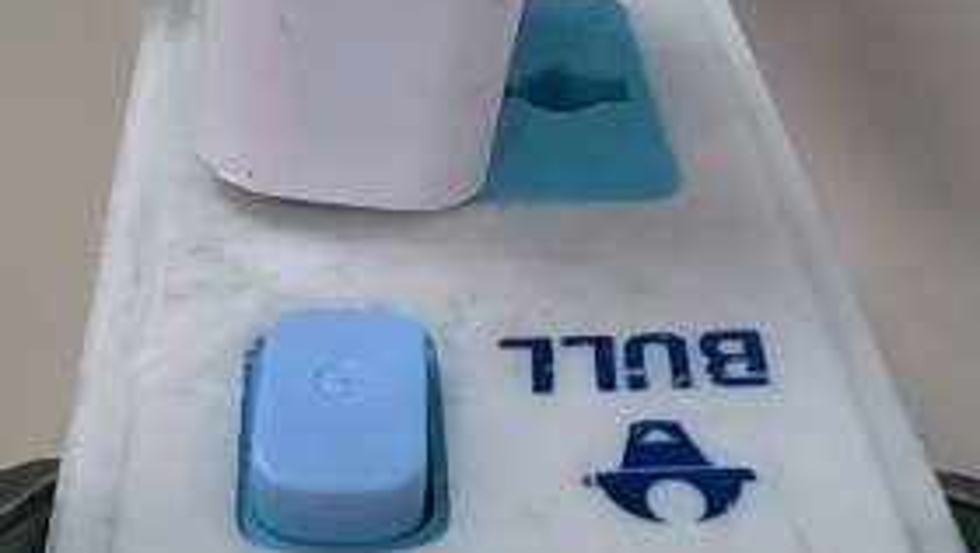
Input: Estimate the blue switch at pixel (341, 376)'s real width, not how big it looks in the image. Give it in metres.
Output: It's about 0.011 m across.
